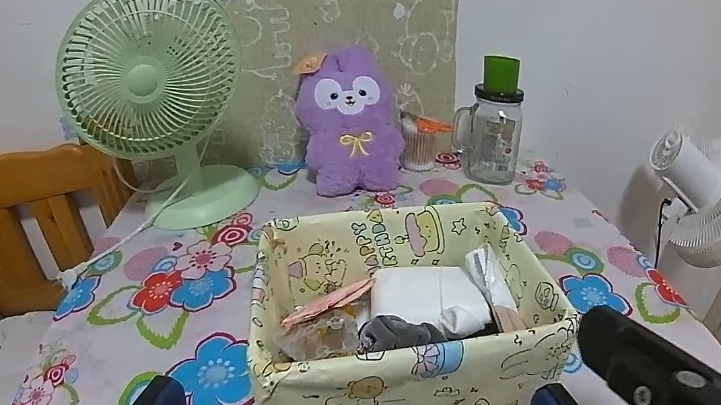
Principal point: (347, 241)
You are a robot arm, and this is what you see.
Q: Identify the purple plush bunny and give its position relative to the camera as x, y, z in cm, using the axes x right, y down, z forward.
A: -1.4, -20.1, 52.9
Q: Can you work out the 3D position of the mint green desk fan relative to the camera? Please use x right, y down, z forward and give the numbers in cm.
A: -21.0, -20.7, 35.0
